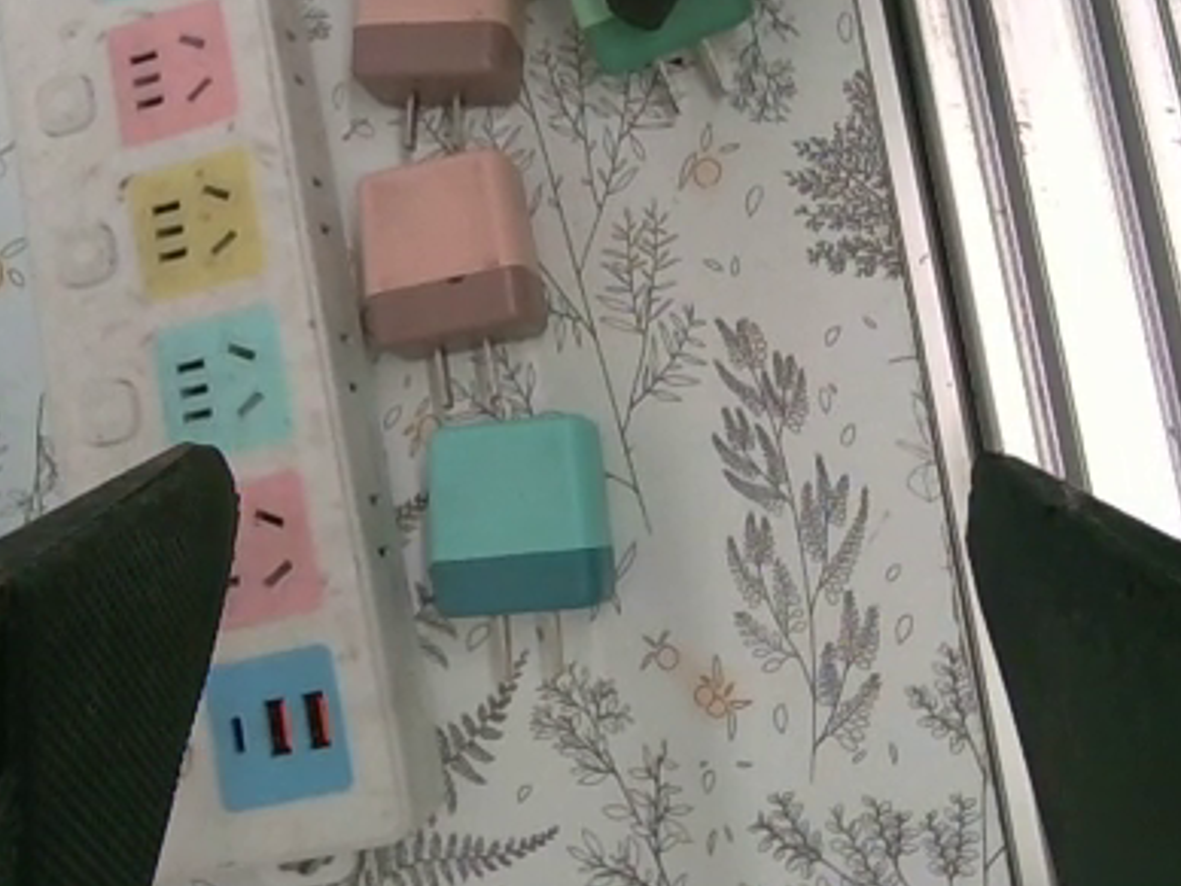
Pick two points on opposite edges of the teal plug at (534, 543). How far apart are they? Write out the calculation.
Actual size: about 4.3 cm
Edge pixels: (429, 553), (611, 537)
Size in pixels = sqrt((611 - 429)^2 + (553 - 537)^2) = 183 px
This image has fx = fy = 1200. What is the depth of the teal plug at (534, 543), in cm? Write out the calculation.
Depth = focal length * actual size / size in pixels = 1200 * 4.3 / 183 = 28.2 cm
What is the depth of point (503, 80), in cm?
31.0
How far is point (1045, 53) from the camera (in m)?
0.300
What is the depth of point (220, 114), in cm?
30.6
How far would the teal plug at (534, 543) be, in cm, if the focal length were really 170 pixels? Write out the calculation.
Depth = focal length * actual size / size in pixels = 170 * 4.3 / 183 = 4.0 cm
